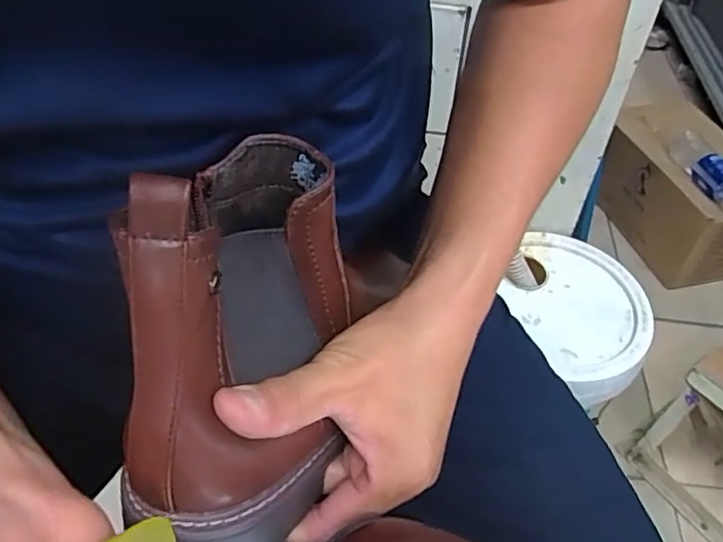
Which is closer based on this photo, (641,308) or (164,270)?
(164,270)

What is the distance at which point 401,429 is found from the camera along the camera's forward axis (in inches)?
10.37

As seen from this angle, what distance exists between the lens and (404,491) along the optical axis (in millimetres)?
265

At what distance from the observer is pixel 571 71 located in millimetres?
319

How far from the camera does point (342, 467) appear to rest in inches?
11.38

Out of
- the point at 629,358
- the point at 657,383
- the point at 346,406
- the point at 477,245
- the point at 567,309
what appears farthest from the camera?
the point at 657,383

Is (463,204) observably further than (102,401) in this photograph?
No

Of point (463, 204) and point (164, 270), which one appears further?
point (463, 204)

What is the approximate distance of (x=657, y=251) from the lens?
1383mm

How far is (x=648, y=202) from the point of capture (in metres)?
1.40

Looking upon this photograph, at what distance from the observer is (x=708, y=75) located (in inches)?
78.09

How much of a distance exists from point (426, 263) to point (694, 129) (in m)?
1.48

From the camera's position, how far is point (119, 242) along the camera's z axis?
19.7 cm

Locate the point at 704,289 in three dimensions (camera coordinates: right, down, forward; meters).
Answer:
(0.846, 0.047, 1.421)

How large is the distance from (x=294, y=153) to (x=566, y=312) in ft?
2.54

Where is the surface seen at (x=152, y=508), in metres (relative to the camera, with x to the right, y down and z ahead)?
(-0.080, 0.092, 0.234)

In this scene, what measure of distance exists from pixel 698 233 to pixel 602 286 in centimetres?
51.1

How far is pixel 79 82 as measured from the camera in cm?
23.9

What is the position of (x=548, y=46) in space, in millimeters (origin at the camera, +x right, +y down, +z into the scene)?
(100, -120, 313)

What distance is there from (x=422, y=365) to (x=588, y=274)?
2.597ft

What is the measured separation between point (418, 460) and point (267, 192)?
0.14 metres

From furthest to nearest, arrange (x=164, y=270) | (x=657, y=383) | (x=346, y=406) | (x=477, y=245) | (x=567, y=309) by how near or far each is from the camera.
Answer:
(x=657, y=383)
(x=567, y=309)
(x=477, y=245)
(x=346, y=406)
(x=164, y=270)

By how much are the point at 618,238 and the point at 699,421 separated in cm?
52.9
